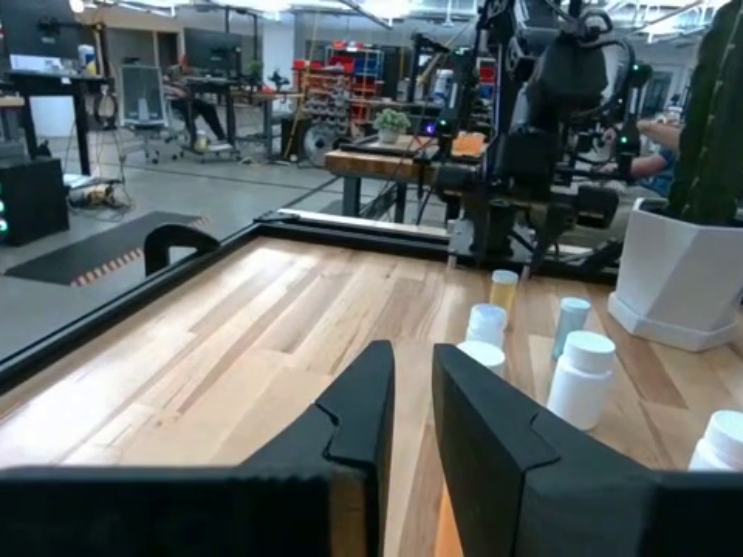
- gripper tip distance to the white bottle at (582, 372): 33.8 cm
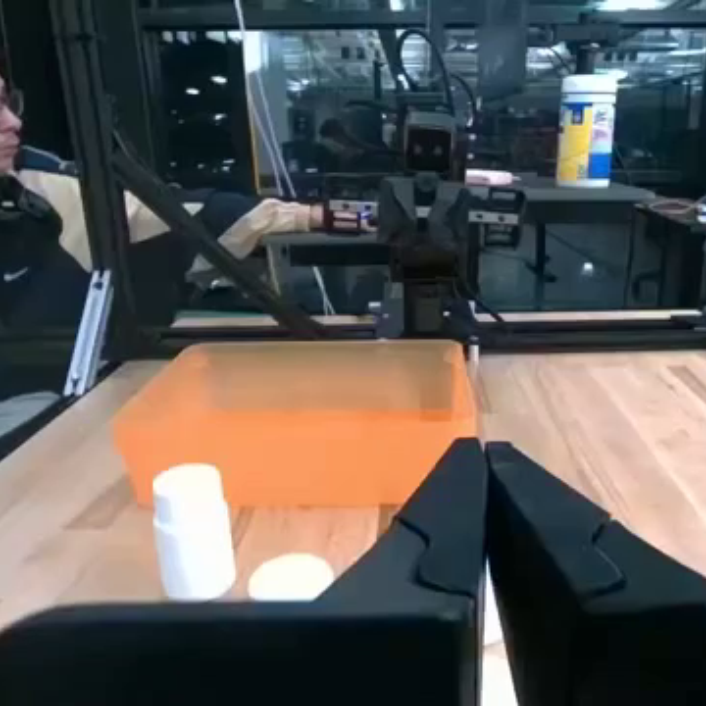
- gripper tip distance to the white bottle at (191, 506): 27.5 cm
